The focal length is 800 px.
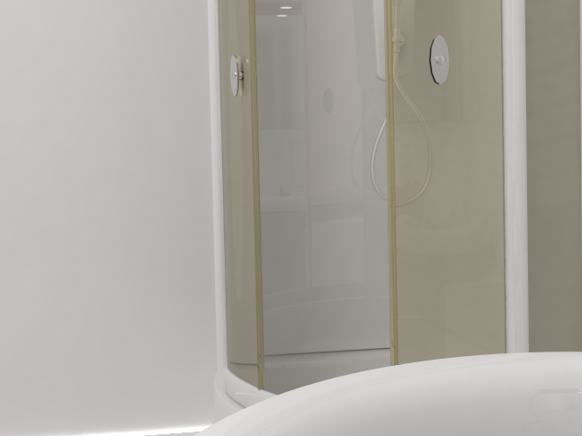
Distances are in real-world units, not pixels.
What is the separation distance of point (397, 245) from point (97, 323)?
1.22 metres

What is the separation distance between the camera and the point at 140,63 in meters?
2.57

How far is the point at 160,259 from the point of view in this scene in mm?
2631

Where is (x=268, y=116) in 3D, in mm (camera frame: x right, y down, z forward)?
(-73, -332, 2597)

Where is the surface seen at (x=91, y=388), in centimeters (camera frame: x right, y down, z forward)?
(-64, 55, 265)

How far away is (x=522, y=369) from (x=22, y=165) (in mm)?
1948

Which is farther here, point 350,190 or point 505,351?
point 350,190

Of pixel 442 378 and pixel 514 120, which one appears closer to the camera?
pixel 442 378

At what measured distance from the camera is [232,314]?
2.22 m

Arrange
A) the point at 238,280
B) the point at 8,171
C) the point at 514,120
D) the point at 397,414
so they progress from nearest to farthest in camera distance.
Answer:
1. the point at 397,414
2. the point at 514,120
3. the point at 238,280
4. the point at 8,171

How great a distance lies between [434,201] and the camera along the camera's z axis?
1.78 metres

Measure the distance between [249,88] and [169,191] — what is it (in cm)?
69

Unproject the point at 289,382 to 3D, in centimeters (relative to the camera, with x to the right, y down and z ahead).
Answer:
(0, 53, 262)

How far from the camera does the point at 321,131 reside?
8.59 ft

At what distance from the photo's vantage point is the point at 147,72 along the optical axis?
8.44ft

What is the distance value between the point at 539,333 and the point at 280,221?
104 centimetres

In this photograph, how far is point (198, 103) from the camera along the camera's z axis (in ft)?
8.52

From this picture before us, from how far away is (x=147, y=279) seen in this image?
104 inches

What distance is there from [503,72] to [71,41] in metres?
1.43

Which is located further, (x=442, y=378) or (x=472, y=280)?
(x=472, y=280)

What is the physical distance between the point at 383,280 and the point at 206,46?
97cm

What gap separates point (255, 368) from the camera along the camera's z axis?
211 centimetres

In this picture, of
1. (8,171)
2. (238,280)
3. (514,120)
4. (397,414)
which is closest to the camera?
(397,414)
